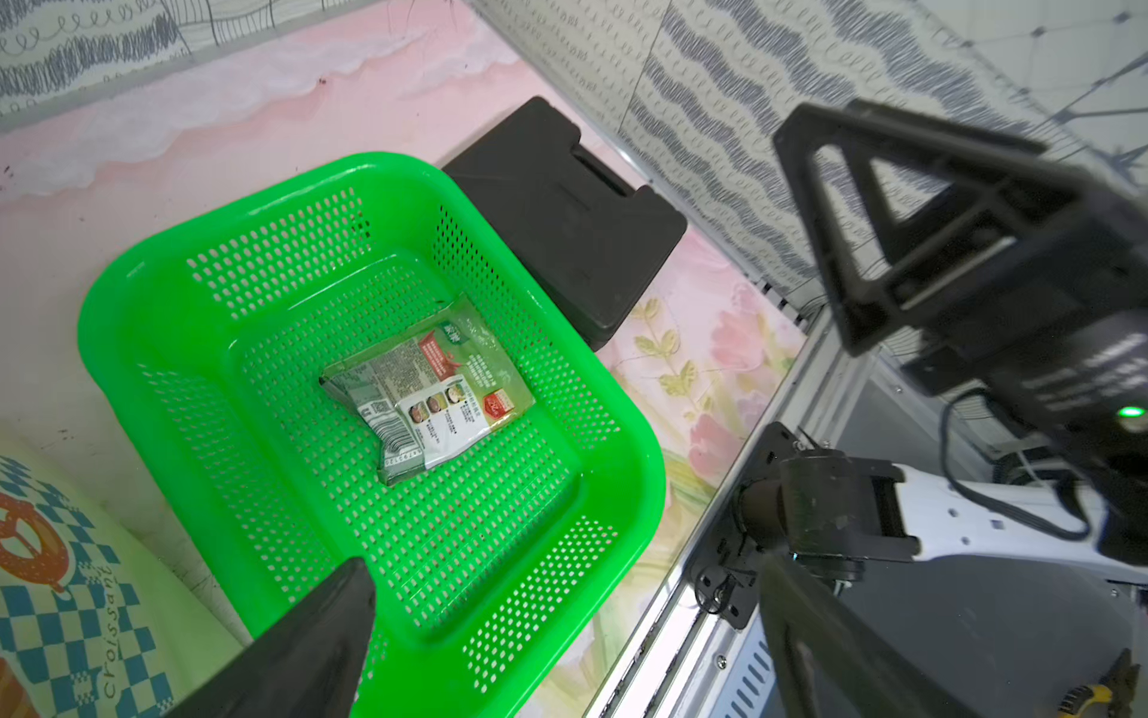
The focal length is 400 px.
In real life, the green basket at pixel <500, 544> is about 37.4 cm long.
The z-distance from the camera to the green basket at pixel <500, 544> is 35.2 cm.
